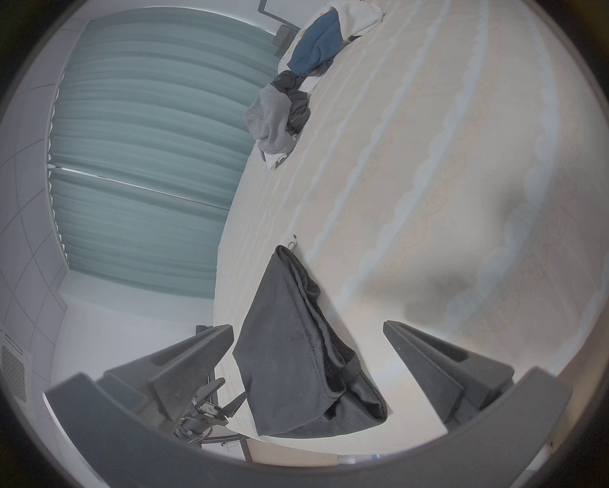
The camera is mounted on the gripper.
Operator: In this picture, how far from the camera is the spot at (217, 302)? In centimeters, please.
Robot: 89.8 cm
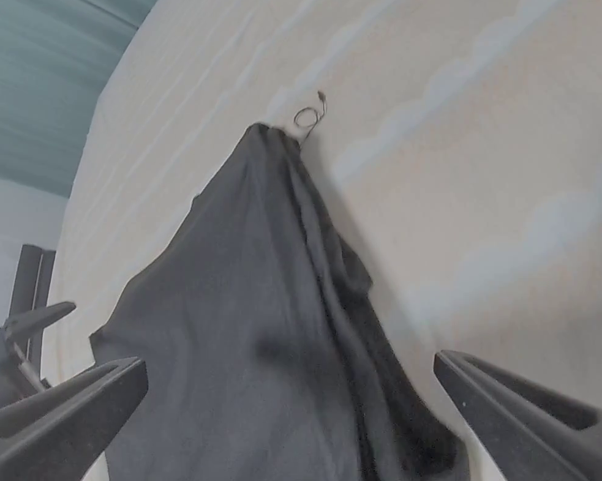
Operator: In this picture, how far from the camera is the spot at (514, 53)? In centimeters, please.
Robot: 10.2 cm
